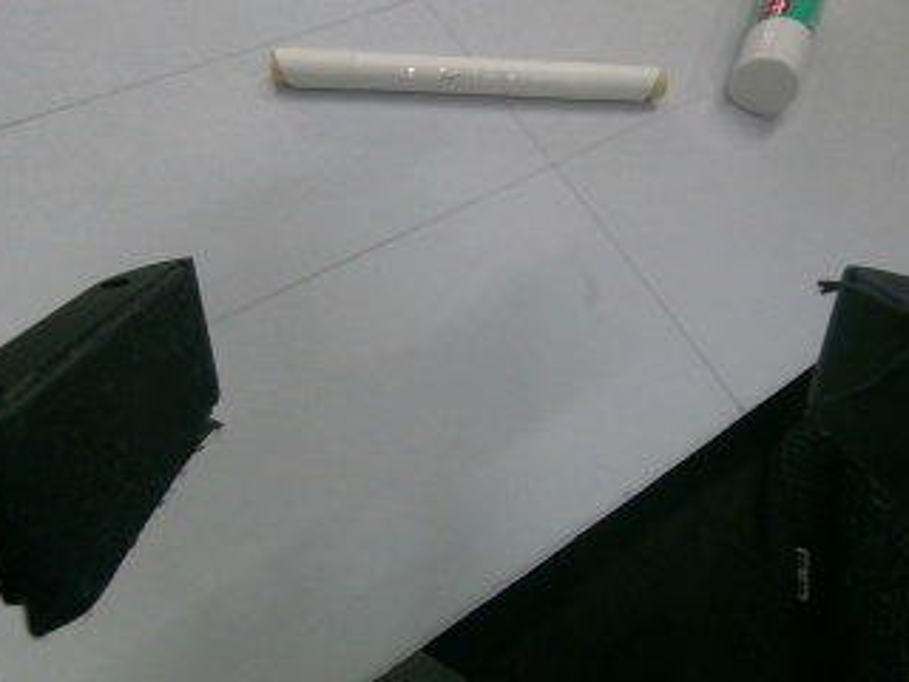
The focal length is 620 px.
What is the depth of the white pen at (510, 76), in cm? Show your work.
Actual size ≈ 14.5 cm
Endpoints: (270, 66), (665, 84)
Apparent size = √((665 - 270)² + (84 - 66)²) = 395 px
Distance from the camera = focal length × actual size / apparent size = 620 × 14.5 / 395 = 22.8 cm
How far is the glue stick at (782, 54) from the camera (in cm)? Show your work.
Actual size ≈ 2.4 cm
Endpoints: (744, 42), (806, 63)
Apparent size = √((806 - 744)² + (63 - 42)²) = 65 px
Distance from the camera = focal length × actual size / apparent size = 620 × 2.4 / 65 = 22.9 cm
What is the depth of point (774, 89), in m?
0.236
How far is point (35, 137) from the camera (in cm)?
19.4
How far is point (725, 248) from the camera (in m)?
0.220
